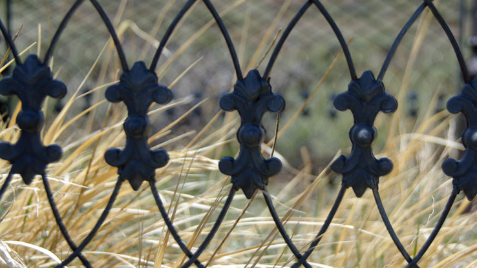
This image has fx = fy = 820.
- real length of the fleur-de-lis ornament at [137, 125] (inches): 4.1
